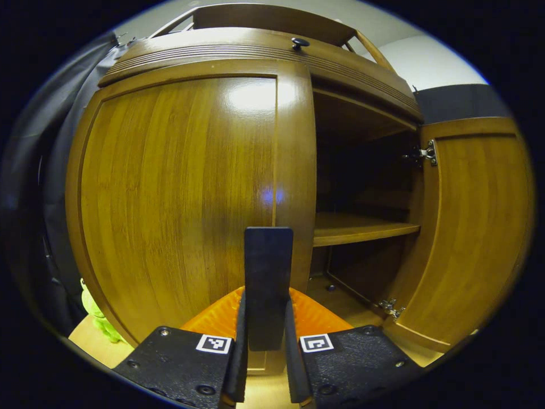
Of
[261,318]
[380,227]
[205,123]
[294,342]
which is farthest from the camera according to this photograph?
[380,227]

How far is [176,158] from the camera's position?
12.8cm

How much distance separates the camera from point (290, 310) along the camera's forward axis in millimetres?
98

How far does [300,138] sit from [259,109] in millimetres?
45

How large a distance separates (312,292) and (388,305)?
0.833ft

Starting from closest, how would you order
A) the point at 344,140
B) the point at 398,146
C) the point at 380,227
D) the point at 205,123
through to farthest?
the point at 205,123 → the point at 380,227 → the point at 398,146 → the point at 344,140

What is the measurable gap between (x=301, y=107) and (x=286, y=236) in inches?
4.83

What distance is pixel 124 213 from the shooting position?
11.9 centimetres

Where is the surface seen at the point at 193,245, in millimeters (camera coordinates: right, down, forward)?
(-65, 39, 138)

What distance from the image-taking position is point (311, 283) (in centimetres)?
55.5

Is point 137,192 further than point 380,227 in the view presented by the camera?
No

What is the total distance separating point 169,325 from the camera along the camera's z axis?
132mm

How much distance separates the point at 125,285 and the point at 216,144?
0.606 ft

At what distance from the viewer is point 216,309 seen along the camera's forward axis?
0.095 metres

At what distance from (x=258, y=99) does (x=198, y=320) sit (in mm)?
191

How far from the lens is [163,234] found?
130 millimetres

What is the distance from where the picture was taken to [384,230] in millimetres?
226

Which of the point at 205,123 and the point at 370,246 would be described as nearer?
the point at 205,123

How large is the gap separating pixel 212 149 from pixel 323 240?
0.499 feet

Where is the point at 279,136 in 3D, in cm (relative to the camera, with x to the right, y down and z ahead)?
(0.6, -6.3, 13.7)

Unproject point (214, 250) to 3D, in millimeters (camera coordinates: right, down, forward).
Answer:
(-49, 44, 142)

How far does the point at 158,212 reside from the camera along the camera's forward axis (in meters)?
0.128

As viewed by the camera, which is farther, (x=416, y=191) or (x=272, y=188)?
(x=416, y=191)
